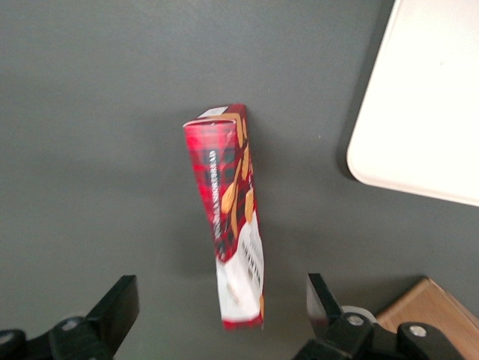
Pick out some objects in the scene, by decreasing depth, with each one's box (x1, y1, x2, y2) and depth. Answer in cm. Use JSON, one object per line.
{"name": "brown wooden block", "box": [377, 278, 479, 360], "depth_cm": 35.2}
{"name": "white tray", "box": [347, 0, 479, 206], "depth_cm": 30.8}
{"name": "red snack box", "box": [183, 104, 264, 328], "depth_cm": 21.9}

